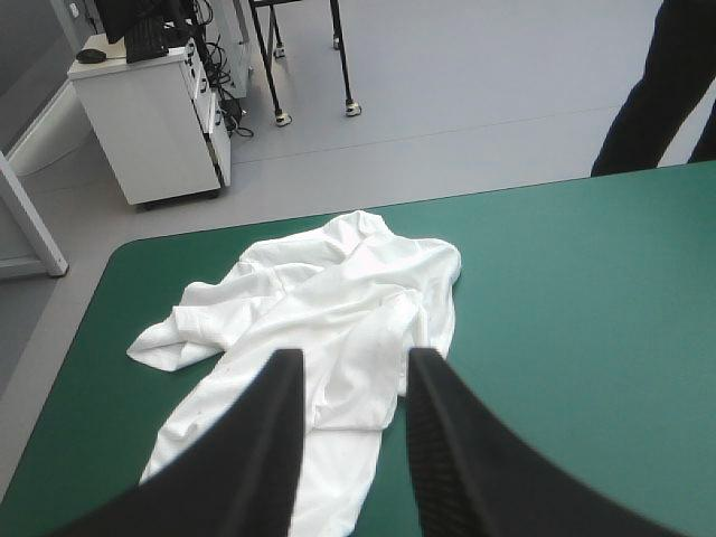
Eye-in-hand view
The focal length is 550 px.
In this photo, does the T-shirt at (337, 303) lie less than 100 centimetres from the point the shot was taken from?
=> yes
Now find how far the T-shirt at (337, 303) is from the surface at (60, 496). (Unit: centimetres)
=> Approximately 29.0 centimetres.
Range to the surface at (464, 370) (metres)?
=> I'd say 0.507 metres.
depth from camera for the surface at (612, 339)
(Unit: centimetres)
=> It's 51.7 centimetres away.
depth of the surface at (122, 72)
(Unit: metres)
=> 1.856 metres, roughly.
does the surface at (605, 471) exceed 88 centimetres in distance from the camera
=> no
